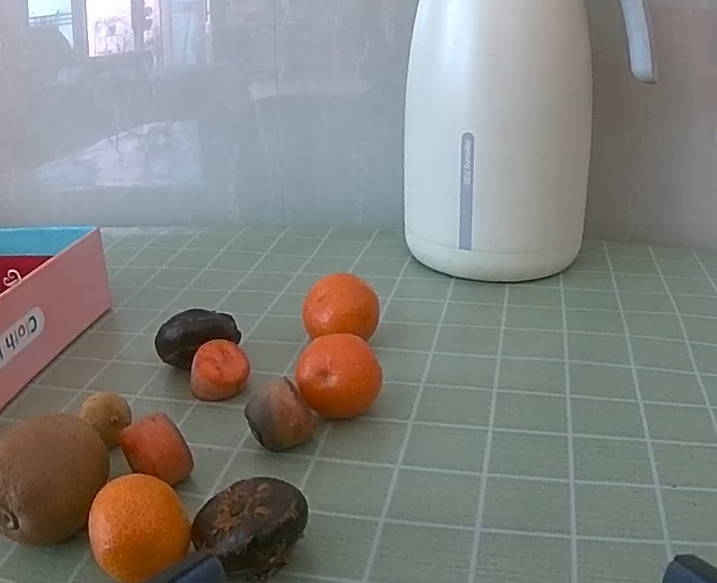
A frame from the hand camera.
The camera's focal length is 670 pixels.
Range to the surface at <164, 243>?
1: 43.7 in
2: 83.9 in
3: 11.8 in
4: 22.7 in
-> 4
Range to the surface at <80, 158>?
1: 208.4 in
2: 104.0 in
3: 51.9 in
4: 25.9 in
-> 4
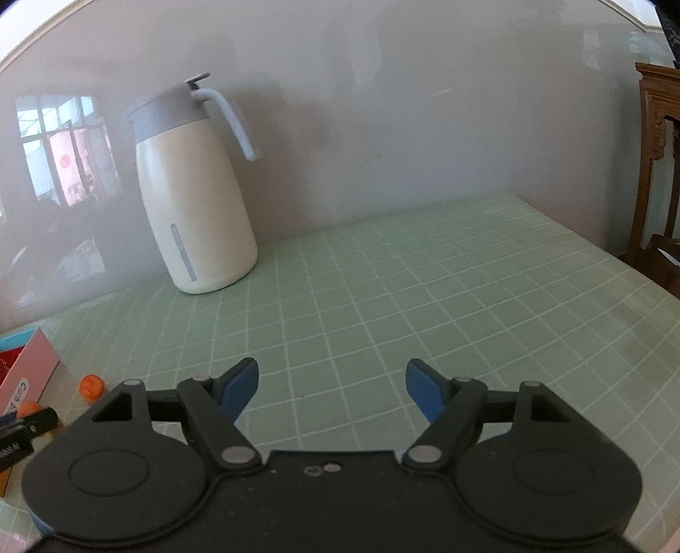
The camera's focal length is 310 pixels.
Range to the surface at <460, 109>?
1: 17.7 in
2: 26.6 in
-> 1
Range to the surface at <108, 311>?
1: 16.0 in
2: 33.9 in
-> 1
